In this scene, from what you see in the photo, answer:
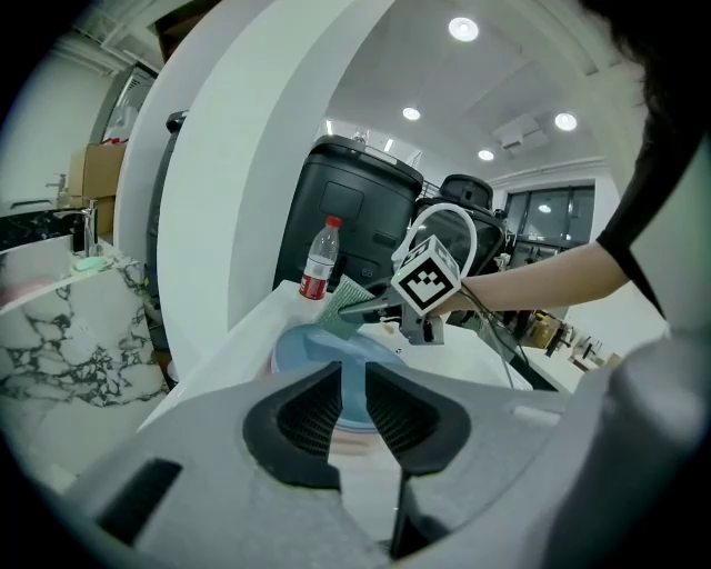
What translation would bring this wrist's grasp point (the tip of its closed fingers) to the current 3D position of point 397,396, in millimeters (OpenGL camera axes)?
(13, -4, 37)

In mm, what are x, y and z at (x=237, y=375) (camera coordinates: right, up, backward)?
(-150, -120, -172)

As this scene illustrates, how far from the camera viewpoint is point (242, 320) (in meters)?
0.26

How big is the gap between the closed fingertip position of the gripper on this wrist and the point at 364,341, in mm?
262

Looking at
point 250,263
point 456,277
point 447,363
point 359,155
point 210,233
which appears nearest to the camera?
point 456,277

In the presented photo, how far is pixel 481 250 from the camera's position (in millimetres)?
765

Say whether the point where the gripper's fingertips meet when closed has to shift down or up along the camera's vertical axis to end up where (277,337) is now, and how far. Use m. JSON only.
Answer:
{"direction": "down", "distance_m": 0.045}

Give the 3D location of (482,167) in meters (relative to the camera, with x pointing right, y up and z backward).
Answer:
(4.408, 3.945, -4.275)

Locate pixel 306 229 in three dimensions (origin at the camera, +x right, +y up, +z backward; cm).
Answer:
(-19.3, 20.6, -63.3)

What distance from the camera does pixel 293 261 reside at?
66.4 centimetres

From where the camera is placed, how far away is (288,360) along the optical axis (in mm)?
224

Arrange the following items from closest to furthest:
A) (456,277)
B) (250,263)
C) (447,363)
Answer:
(456,277), (250,263), (447,363)

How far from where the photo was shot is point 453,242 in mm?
819

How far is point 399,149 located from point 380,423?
6.71m

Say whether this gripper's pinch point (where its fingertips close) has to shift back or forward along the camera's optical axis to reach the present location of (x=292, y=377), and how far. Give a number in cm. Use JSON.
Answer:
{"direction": "back", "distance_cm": 3.1}

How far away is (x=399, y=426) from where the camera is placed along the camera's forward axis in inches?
2.73

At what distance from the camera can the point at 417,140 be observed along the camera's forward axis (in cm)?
435.5

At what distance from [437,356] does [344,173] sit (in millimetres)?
694

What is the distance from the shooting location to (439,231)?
0.83 m

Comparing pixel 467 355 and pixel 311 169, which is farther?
pixel 311 169

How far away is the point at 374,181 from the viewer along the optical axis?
614 millimetres

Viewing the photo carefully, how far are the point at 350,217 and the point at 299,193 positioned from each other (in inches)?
8.88

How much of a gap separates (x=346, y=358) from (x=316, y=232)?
495mm

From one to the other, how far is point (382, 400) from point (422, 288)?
5.65 inches

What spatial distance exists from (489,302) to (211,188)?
46.8 cm

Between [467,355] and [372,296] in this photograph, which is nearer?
[372,296]

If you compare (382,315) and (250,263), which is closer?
(382,315)
